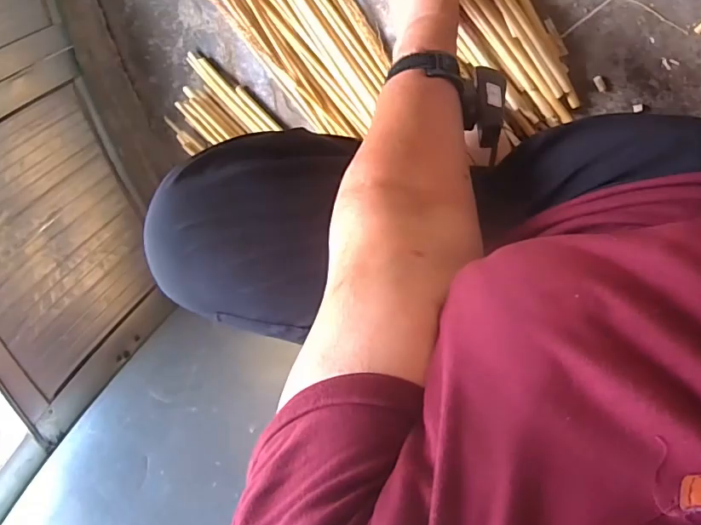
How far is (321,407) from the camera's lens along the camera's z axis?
207mm

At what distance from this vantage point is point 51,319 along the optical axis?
2.762 feet

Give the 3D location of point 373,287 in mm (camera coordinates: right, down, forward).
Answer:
(11, 12, 254)

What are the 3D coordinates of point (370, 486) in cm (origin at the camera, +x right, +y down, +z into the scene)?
(0.2, 8.0, 17.7)

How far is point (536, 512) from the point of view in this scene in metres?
0.139

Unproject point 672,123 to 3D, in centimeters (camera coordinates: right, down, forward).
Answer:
(21.6, -9.4, 29.9)

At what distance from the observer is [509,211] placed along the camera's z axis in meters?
0.351

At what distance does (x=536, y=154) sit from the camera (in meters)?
0.360

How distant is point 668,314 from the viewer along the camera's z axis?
16.3 centimetres

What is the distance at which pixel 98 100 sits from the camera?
924 millimetres

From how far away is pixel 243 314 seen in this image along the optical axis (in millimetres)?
410

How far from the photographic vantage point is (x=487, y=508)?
5.71 inches

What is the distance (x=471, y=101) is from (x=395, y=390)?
287mm
